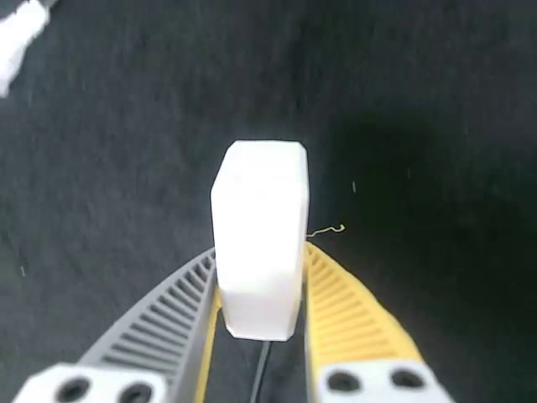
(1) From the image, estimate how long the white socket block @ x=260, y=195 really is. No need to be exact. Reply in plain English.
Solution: My estimate is 60 millimetres.
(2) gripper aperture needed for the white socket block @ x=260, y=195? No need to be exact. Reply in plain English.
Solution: Maybe 25 millimetres.
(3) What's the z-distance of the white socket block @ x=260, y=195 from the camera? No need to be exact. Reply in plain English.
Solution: Around 99 millimetres.
